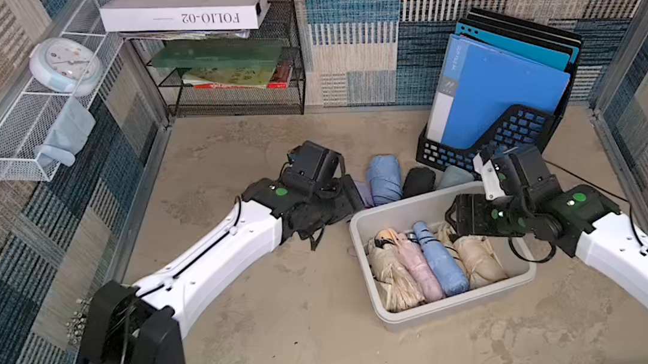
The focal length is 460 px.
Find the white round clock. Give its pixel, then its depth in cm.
(72, 66), 77.0 cm
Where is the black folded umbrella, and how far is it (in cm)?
(419, 179), 106.3 cm
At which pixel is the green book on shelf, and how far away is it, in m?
(172, 53), 0.994 m
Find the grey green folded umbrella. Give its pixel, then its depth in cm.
(452, 175), 105.1 cm
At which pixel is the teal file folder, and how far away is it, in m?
(558, 54), 0.893 m
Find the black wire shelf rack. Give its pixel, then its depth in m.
(257, 71), 1.038 m
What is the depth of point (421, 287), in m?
0.86
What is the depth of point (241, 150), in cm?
116.3
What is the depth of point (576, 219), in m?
0.55
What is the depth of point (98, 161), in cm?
97.4
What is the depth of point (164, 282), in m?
0.47
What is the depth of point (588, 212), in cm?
55.9
